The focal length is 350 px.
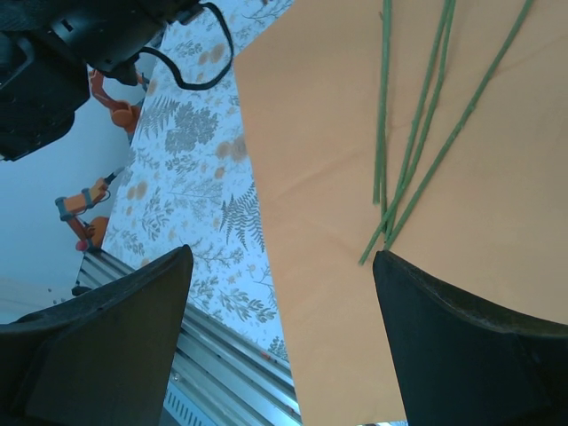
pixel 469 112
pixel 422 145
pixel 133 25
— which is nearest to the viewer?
pixel 133 25

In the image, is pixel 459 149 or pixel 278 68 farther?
pixel 278 68

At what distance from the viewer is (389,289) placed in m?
0.127

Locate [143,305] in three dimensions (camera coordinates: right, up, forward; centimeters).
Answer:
(-4.1, -2.7, 10.0)

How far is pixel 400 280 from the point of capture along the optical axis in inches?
4.53

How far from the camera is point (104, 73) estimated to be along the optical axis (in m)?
0.229

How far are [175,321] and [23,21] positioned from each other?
7.56 inches

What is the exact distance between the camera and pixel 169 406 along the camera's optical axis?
1.716ft

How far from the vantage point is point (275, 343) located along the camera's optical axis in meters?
0.427

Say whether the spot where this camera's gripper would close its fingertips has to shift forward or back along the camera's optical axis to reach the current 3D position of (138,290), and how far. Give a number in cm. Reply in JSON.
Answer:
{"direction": "back", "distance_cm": 5.3}

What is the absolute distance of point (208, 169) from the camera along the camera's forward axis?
0.582m

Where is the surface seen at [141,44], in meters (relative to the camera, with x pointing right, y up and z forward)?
(-0.092, 0.106, 0.221)

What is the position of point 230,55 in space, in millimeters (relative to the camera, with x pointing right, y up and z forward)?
(-98, 275, 611)

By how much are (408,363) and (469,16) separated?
384 millimetres

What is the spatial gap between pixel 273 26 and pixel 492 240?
44.9cm

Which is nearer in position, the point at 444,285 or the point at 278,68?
the point at 444,285

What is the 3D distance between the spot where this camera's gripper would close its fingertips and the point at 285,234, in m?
0.301

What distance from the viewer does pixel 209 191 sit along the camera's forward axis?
22.37 inches

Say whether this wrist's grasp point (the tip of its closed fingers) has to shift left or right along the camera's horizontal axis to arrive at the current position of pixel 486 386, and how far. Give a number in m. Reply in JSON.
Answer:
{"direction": "right", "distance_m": 0.040}

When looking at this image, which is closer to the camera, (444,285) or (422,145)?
(444,285)

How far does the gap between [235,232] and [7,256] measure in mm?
532

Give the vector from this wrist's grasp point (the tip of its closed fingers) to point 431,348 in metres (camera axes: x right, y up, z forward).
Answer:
(0.040, -0.017, -0.059)

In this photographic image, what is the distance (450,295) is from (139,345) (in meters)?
0.086

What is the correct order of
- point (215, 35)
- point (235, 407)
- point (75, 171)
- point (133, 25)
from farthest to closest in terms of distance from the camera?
1. point (75, 171)
2. point (215, 35)
3. point (235, 407)
4. point (133, 25)

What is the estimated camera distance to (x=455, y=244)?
0.324m

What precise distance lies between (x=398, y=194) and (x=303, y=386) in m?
0.237

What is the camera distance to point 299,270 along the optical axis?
42.5cm
